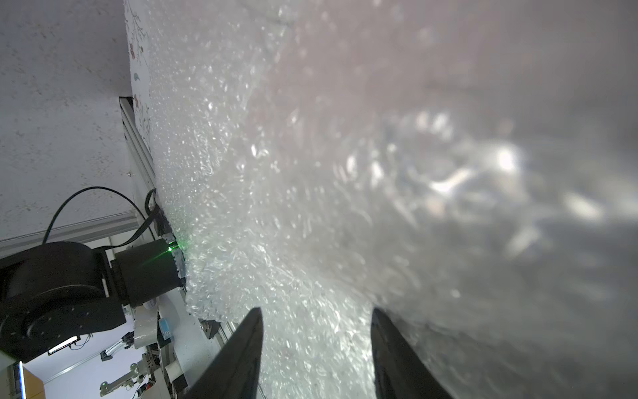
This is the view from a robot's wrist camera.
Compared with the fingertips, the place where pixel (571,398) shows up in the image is lower.
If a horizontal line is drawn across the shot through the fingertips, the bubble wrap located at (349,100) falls above it.
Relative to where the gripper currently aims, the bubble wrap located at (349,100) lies 0.011 metres right and 0.080 metres up.
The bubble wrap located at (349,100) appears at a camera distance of 0.081 metres.
